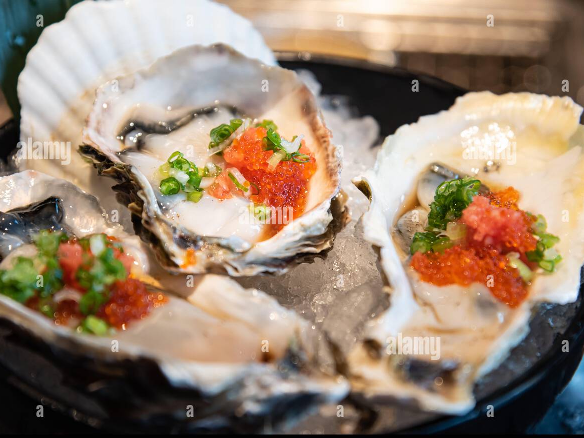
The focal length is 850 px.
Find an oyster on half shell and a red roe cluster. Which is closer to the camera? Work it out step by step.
Oyster on half shell: at (186, 128), depth ≈ 30.0 cm
Red roe cluster: at (484, 249), depth ≈ 24.9 cm
Compare the depths: 24.9 < 30.0
Answer: red roe cluster
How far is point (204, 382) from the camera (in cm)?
20.4
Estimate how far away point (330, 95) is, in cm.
32.2
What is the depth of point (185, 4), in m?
0.30
